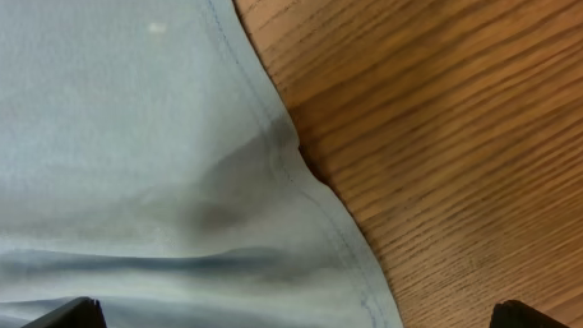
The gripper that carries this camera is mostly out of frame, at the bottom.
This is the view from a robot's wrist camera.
Input: If the gripper moves 20cm in the direction it points, is it still short of the pale blue sleeve fabric at (102, 179), or not? Yes or no?
Output: no
Input: Gripper needs to go left or right to reach the pale blue sleeve fabric at (102, 179)?
Output: left
